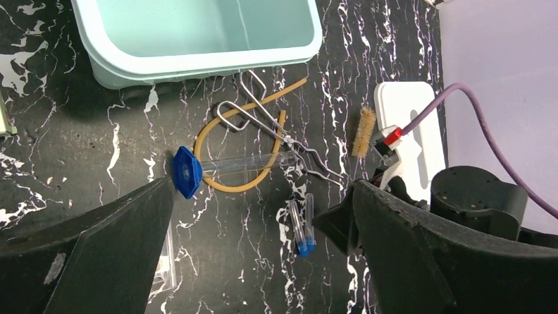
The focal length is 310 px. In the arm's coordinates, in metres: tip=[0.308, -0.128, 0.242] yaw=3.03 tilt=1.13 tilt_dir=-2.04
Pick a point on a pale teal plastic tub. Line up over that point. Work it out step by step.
Pale teal plastic tub: pixel (172, 27)
Going straight down, the gripper lands at: (139, 186)
Error right in the image ~ 0.025 m
Error up in the image ~ 0.189 m
Image right, in the arm's axes = (cos(yaw), sin(yaw)) = (cos(3.03), sin(3.03)) = (-0.994, 0.111)
Image up, in the arm's axes = (-sin(yaw), cos(yaw)) = (-0.111, -0.994)
Move = error right * image right + error up * image up = 0.025 * (-0.994, 0.111) + 0.189 * (-0.111, -0.994) = (-0.046, -0.185) m
Target = tip + move = (0.308, -0.128) + (-0.046, -0.185) = (0.262, -0.313) m
Distance to move = sqrt((-0.046)**2 + (-0.185)**2) = 0.191 m
Lined up before moving (within 0.02 m)? 0.191 >= 0.02, so no
